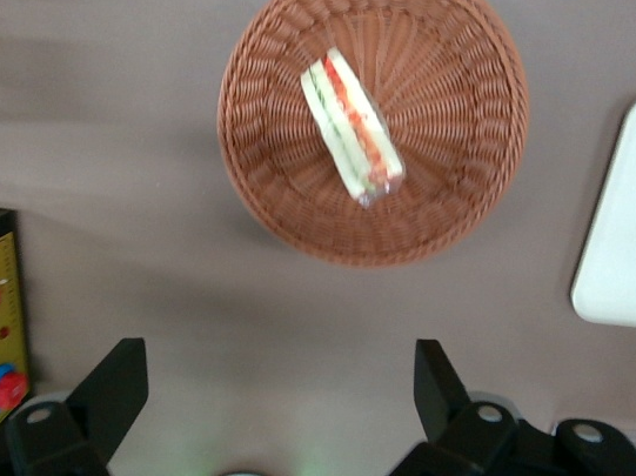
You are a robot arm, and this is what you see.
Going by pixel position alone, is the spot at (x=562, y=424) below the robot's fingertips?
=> yes
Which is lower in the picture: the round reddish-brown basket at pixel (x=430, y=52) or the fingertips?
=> the fingertips
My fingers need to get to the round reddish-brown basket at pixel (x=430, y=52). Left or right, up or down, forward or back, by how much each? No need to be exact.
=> right 13 centimetres; up 15 centimetres; forward 31 centimetres
